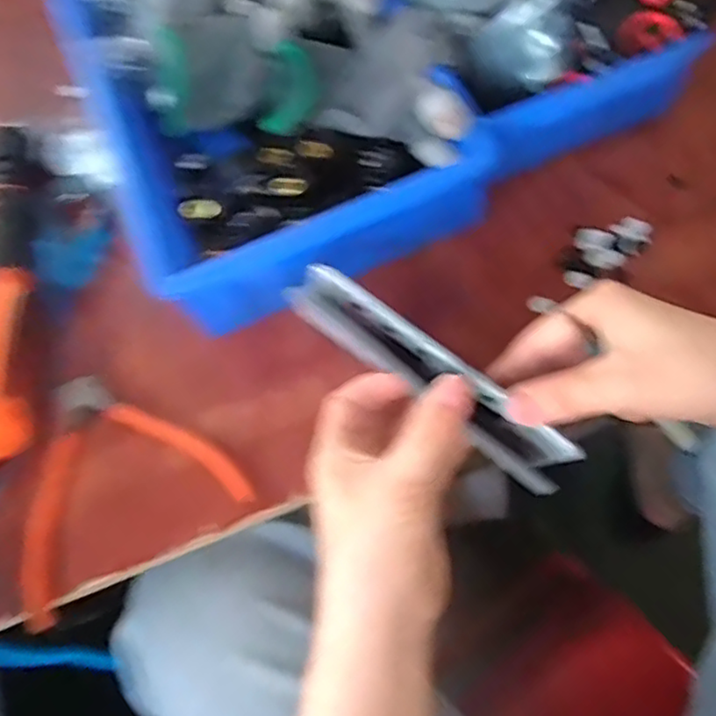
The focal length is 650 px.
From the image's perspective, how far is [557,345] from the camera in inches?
11.98

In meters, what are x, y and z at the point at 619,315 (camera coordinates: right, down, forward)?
(0.118, -0.019, 0.280)

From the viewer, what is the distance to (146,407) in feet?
1.347

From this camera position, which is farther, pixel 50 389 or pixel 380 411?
pixel 50 389

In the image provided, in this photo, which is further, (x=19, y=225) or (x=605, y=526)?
(x=605, y=526)

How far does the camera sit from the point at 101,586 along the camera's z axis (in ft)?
1.302

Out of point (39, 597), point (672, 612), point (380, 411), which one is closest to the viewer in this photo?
point (380, 411)

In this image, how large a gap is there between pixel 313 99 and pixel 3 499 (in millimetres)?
299

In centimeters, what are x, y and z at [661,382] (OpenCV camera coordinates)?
(13.0, 1.1, 26.6)

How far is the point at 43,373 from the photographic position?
412mm

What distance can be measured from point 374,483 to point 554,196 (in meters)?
0.253

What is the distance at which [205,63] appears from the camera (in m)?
0.425

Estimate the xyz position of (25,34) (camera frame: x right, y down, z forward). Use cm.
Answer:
(-25.2, -24.8, 50.5)

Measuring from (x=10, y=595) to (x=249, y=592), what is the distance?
125 millimetres

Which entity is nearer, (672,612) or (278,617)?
(278,617)

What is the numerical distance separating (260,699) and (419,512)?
18.3cm

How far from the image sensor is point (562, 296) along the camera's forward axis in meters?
0.402

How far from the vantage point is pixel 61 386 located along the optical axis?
413 millimetres

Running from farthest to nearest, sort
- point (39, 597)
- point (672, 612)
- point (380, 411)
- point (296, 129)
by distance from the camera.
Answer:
point (672, 612), point (296, 129), point (39, 597), point (380, 411)

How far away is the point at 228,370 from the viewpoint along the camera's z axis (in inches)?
16.34

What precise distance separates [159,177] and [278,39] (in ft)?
0.379

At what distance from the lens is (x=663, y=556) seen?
2.297 ft

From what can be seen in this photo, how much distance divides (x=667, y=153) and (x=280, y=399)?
31.5 centimetres
